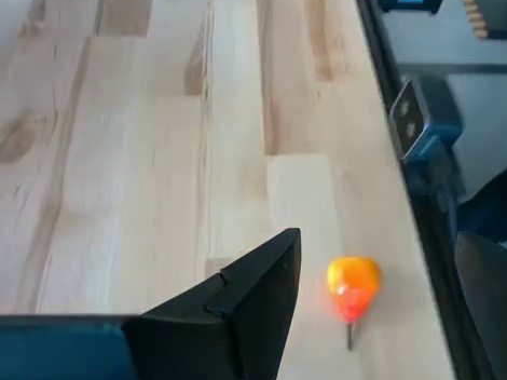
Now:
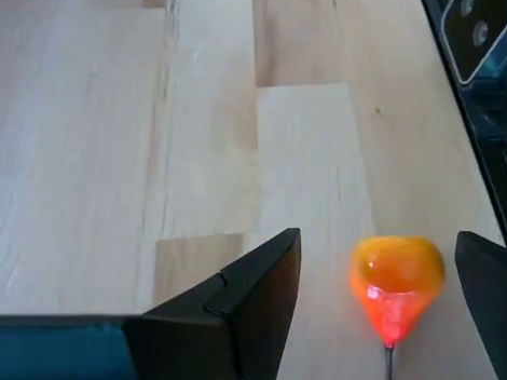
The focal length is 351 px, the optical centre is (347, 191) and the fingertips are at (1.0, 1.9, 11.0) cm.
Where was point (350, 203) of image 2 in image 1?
[327, 235]
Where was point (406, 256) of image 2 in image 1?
[359, 269]
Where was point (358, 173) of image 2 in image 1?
[333, 215]
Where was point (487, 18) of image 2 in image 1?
[414, 121]
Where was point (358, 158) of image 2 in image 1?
[333, 205]
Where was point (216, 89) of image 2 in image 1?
[238, 156]
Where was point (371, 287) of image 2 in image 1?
[339, 287]
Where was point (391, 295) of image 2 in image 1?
[351, 291]
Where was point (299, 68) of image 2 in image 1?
[295, 142]
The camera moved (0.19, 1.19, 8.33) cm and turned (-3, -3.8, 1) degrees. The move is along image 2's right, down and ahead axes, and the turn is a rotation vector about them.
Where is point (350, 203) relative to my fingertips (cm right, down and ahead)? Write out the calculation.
Same point in image 1: (327, 235)
Lens distortion: small
Corrected for the turn = (327, 235) rotated by (3, 3.8, -1) degrees = (351, 217)
Disparity in y = 217 − 203 = 14 px
Pixels from centre = 217 − 191 = 26 px
Depth = (focal length × move down − pixels from centre × move ahead) / disparity = (351 × 1.19 − 26 × 8.33) / 14 = (417.69 − 216.58) / 14 = 201.11 / 14 = 14.4 cm
Right of the camera = (x − centre x) × depth / focal length = (350 − 347) × 14.4 / 351 = 0.1 cm
Down from the camera = (y − centre y) × depth / focal length = (203 − 191) × 14.4 / 351 = 0.5 cm
Offset = (right, down, depth) − fingertips = (0.1, 0.5, 14.4) − (1.0, 1.9, 11.0) = (-0.9, -1.4, 3.4) cm
Between the fingers? no
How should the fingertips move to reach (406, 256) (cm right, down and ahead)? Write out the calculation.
Same point in image 1: (359, 269)
Lens distortion: small
Corrected for the turn = (359, 269) rotated by (3, 3.8, -1) degrees = (383, 250)
Disparity in x = 383 − 406 = -23 px
Pixels from centre = 383 − 347 = 36 px
Depth = (focal length × move right − pixels from centre × move ahead) / disparity = (351 × 0.19 − 36 × 8.33) / (-23) = (66.69 − 299.88) / (-23) = -233.19 / (-23) = 10.1 cm
Right of the camera = (x − centre x) × depth / focal length = (406 − 347) × 10.1 / 351 = 1.7 cm
Down from the camera = (y − centre y) × depth / focal length = (256 − 191) × 10.1 / 351 = 1.9 cm
Offset = (right, down, depth) − fingertips = (1.7, 1.9, 10.1) − (1.0, 1.9, 11.0) = (0.7, 0.0, -0.9) cm
Between the fingers? yes
